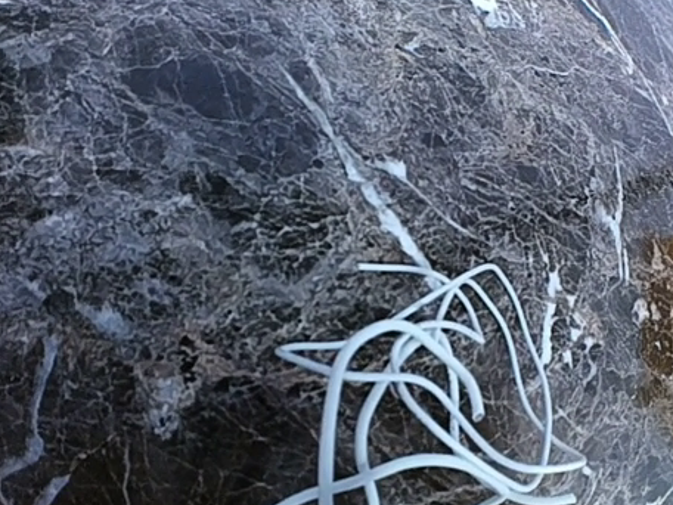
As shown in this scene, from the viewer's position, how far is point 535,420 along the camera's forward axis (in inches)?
6.57

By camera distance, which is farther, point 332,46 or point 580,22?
point 580,22

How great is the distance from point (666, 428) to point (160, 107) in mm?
260

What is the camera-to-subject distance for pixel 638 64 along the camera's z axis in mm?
269

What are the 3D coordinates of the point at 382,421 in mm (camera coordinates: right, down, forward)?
(14, 49, 142)

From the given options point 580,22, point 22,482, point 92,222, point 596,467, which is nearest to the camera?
point 22,482

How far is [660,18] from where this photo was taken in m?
0.32

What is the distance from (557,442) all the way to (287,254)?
0.12 meters

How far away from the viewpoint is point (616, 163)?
0.23 meters

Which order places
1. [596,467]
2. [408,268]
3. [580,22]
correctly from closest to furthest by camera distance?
[408,268] < [596,467] < [580,22]

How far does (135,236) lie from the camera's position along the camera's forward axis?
0.405 ft

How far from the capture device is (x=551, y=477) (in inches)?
6.52

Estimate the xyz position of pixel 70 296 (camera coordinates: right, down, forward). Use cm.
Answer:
(-6.6, 1.0, 11.3)

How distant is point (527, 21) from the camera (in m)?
0.22

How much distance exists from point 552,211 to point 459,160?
49 mm

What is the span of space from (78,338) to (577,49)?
26.3cm

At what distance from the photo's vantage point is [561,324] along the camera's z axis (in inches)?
7.17

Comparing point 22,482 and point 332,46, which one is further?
point 332,46

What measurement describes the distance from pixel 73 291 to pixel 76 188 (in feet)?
0.09

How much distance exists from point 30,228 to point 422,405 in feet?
0.40

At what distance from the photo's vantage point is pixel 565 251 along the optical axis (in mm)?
192

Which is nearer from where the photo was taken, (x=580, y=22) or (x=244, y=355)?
(x=244, y=355)

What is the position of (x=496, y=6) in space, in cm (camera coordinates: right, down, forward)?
(7.5, -11.6, 21.1)
